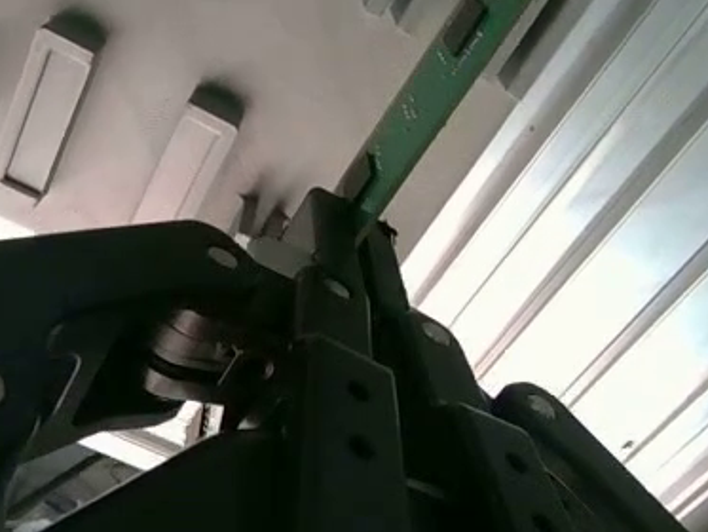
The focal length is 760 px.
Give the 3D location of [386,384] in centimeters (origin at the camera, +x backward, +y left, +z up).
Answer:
(-9.9, -0.4, -1.6)

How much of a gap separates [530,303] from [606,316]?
1.15 inches

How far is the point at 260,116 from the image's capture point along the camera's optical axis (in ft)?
0.778

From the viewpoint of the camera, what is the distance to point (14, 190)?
236mm

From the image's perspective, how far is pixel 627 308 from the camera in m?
0.286

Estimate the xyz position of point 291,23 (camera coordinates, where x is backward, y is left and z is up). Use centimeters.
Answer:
(-22.4, 1.9, 7.2)

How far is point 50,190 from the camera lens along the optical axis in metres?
0.247

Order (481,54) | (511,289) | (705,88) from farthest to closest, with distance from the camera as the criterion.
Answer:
(511,289), (705,88), (481,54)

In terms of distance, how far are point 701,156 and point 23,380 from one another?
238 mm

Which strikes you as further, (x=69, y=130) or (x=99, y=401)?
(x=69, y=130)

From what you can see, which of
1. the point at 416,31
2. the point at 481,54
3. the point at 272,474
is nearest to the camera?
the point at 272,474

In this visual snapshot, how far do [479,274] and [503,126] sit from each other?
0.056m

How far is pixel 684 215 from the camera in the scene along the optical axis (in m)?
0.267

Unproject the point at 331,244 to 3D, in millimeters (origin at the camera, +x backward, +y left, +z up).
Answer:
(-140, 4, 4)

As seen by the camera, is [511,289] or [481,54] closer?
[481,54]

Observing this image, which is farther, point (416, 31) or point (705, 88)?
point (705, 88)

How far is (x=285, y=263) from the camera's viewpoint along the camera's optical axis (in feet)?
0.435

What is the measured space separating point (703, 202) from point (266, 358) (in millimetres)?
201

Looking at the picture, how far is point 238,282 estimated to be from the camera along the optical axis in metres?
0.114

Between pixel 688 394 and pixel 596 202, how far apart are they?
9.8cm

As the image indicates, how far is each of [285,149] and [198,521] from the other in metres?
0.181

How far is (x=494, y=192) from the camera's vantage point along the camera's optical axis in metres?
0.261

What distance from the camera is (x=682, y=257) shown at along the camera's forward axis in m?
0.275
